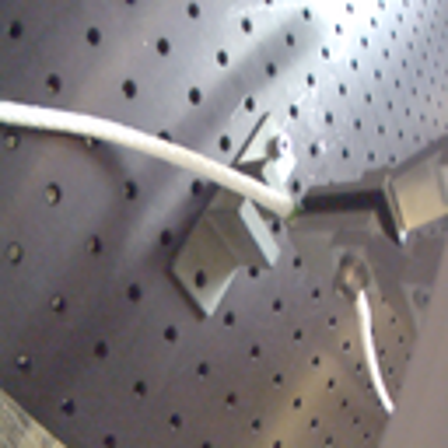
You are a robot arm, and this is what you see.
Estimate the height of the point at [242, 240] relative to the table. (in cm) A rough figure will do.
Approx. 2 cm.

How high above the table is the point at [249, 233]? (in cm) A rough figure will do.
Approx. 3 cm.

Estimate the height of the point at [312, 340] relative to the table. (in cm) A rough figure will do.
Approx. 0 cm.

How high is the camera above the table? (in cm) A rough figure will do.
Approx. 16 cm.

